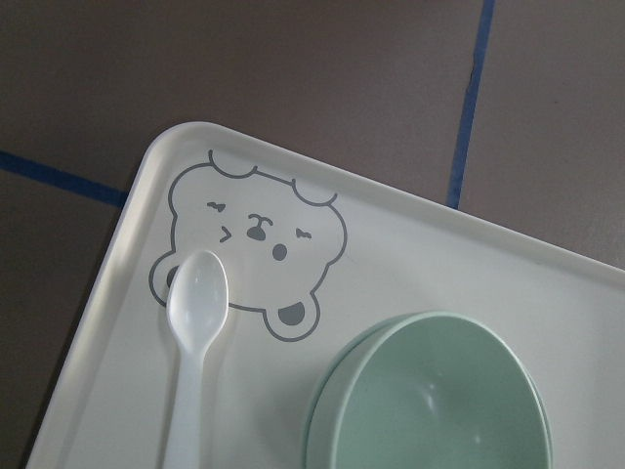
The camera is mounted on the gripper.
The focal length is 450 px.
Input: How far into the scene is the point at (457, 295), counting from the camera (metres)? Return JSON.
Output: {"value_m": 0.303}
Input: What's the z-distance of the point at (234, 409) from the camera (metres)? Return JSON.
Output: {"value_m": 0.253}
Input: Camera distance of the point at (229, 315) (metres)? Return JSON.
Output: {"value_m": 0.263}
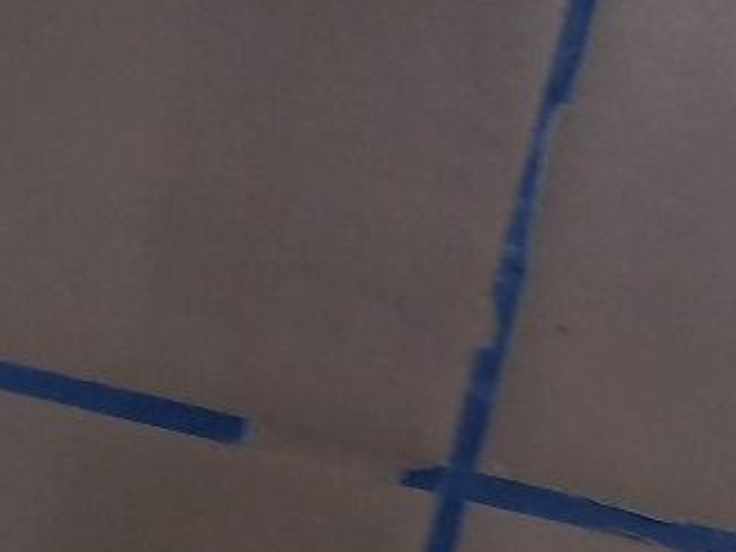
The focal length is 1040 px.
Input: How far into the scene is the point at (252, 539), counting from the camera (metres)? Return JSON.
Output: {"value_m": 0.338}
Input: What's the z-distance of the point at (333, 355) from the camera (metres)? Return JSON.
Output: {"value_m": 0.346}
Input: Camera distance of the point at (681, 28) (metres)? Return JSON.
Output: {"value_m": 0.355}
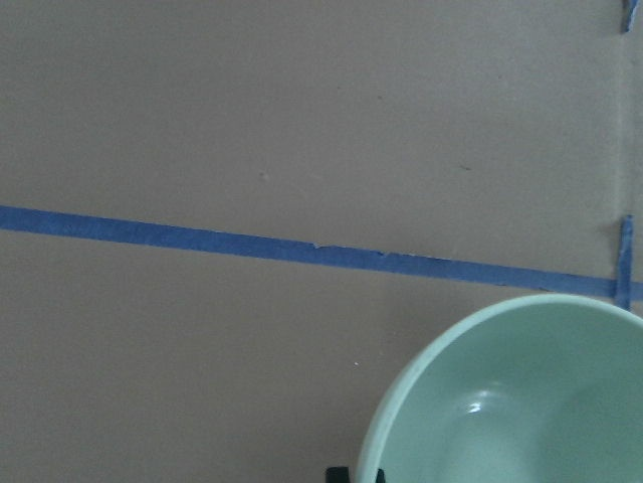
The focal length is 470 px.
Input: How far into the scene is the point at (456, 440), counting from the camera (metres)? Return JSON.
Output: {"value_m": 0.200}
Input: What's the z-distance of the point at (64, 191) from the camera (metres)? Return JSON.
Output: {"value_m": 0.199}
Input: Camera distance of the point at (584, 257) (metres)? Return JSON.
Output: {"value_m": 0.244}
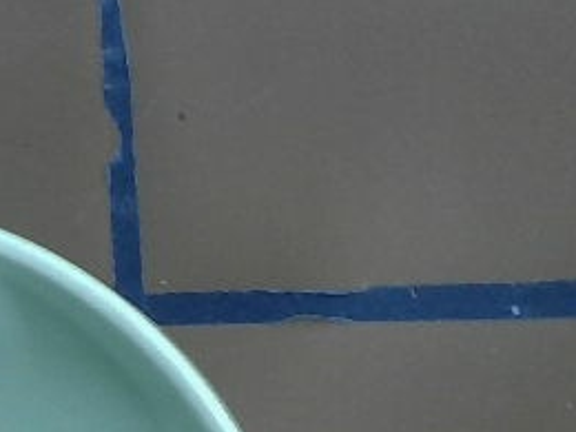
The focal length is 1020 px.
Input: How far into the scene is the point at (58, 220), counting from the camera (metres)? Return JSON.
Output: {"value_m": 0.322}
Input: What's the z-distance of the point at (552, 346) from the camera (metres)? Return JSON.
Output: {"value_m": 0.281}
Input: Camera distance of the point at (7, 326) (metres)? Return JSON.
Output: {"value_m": 0.193}
